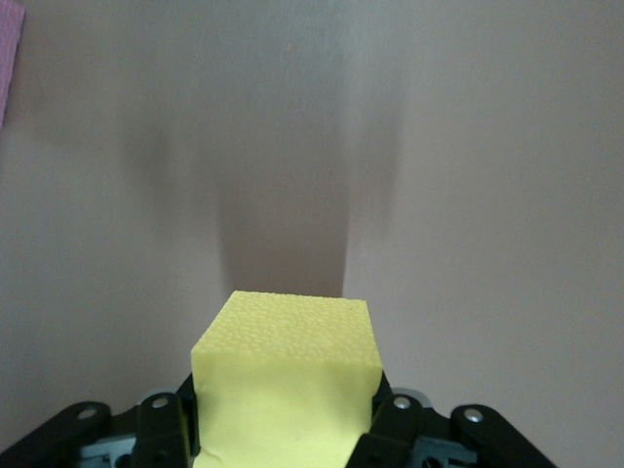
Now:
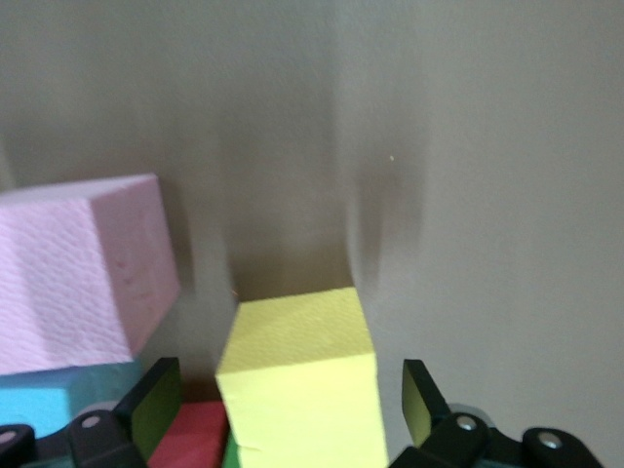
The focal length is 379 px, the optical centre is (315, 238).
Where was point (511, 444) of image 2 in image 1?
on the gripper
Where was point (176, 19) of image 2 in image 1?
[81, 384]
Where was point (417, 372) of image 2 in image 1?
on the gripper
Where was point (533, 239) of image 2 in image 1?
out of view
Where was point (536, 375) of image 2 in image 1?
out of view
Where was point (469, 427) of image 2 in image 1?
on the gripper
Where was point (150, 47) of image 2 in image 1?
[62, 400]
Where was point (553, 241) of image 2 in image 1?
out of view
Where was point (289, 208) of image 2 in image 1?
out of view
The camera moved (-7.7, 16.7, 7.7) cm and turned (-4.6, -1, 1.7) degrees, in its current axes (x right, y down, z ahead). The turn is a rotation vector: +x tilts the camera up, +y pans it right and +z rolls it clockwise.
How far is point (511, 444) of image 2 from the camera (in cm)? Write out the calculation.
Match in image 1: it moves with the camera, so can't triangulate
Estimated depth ≈ 10.3 cm
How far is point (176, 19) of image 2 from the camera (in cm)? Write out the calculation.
Match in image 1: (81, 384)
Lens distortion: small
Without the rotation = (81, 384) rotated by (4.6, 1, -1.7) degrees = (100, 355)
Disparity in y = 355 - 19 = 336 px
Pixels from centre = 355 - 238 = 117 px
Depth = (focal length * move down - pixels from centre * move ahead) / disparity = (379 * 16.7 - 117 * 7.7) / 336 = (6329.3 - 900.9) / 336 = 5428.4 / 336 = 16.2 cm
